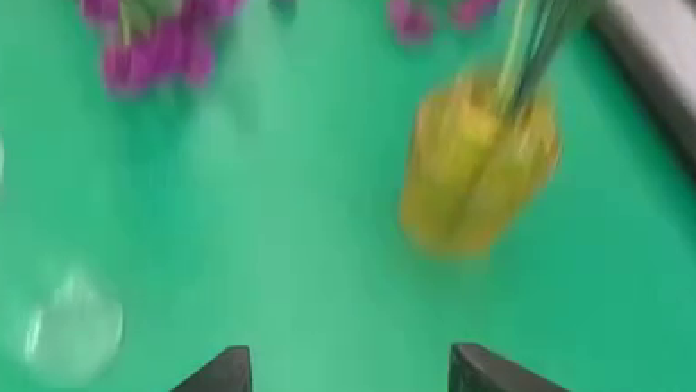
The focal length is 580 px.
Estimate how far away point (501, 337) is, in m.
0.31
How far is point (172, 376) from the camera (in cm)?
29.9
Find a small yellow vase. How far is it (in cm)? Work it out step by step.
Pixel: (482, 156)
Edge pixels: (411, 154), (548, 178)
Size in the image = sqrt((548 - 411)^2 + (178 - 154)^2) = 139 px
Actual size ≈ 6.8 cm
Depth = focal length * actual size / size in the image = 580 * 6.8 / 139 = 28.4 cm
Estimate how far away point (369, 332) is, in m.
0.31
